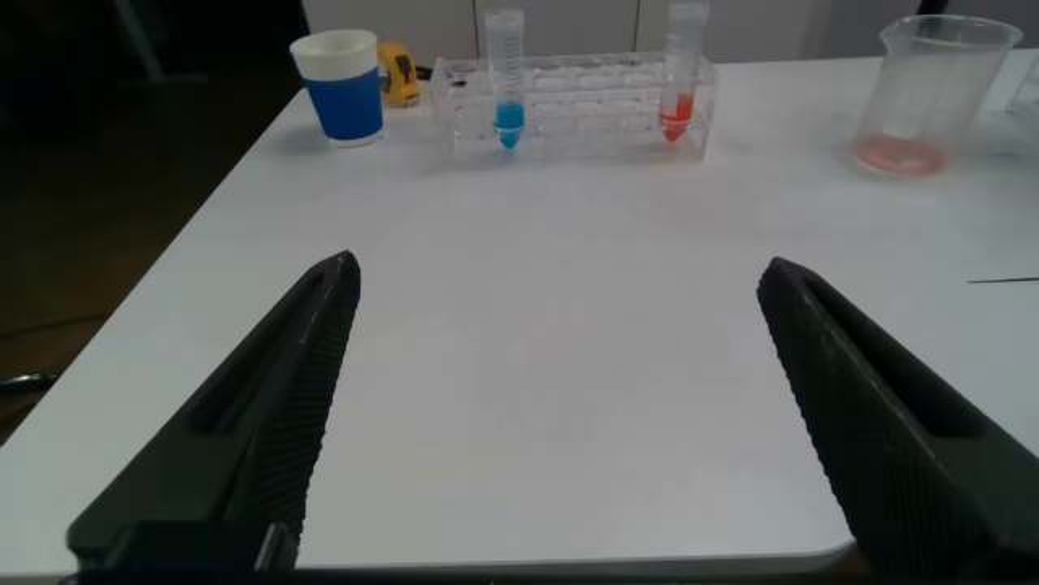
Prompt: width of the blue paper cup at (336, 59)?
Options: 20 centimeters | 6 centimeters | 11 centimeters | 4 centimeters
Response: 6 centimeters

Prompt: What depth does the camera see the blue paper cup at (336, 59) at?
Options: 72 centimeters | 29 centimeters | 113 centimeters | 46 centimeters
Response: 46 centimeters

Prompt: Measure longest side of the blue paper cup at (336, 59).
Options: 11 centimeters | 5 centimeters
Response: 11 centimeters

